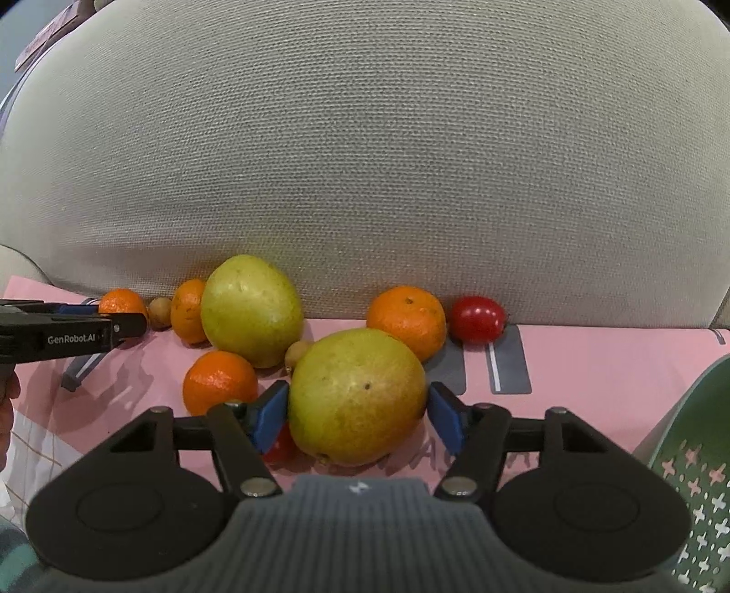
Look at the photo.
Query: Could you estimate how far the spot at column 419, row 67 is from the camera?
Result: about 13.5 cm
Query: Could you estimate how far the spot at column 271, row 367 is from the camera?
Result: about 19.5 cm
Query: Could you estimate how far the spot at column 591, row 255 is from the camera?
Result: about 16.6 cm
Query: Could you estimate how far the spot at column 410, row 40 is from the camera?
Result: about 12.8 cm
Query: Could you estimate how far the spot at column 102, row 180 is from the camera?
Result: about 19.6 cm
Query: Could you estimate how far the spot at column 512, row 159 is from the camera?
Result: about 14.9 cm
